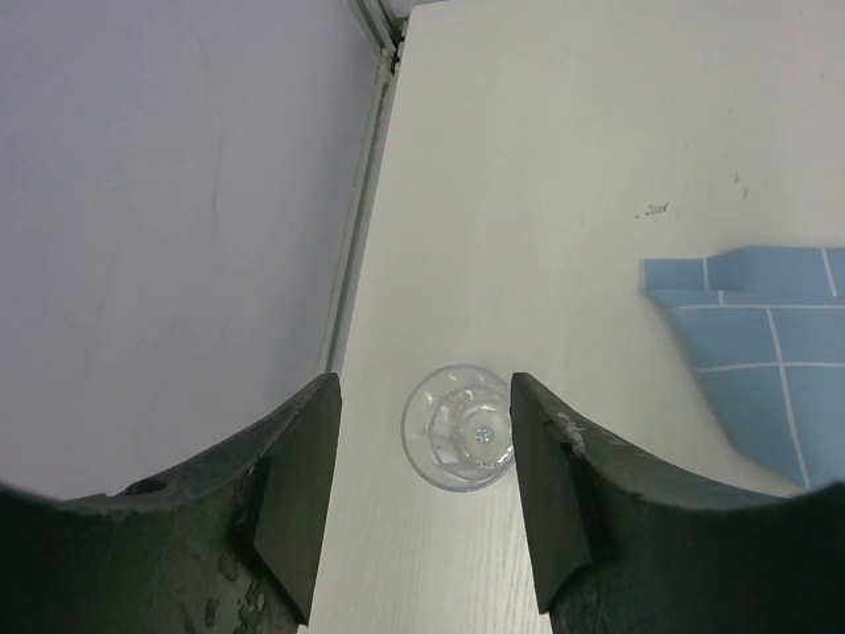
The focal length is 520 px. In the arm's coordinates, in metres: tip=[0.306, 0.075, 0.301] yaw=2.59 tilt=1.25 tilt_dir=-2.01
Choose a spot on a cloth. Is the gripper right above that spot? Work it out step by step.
Cloth: pixel (755, 313)
Going straight down, the gripper lands at: (544, 460)
Gap right in the image ≈ 0.167 m
Gap up in the image ≈ 0.099 m
Image right, in the arm's axes = (cos(yaw), sin(yaw)) = (cos(2.59), sin(2.59)) = (-0.852, 0.524)
Image up, in the arm's axes = (-sin(yaw), cos(yaw)) = (-0.524, -0.852)
Move = gap right × image right + gap up × image up = 0.167 × (-0.852, 0.524) + 0.099 × (-0.524, -0.852) = (-0.194, 0.003) m
Goal = tip + move = (0.306, 0.075) + (-0.194, 0.003) = (0.112, 0.078) m
Distance to move = √((-0.194)² + 0.003²) = 0.194 m
Lined up (within 0.02 m)? 0.194 ≥ 0.02, so no
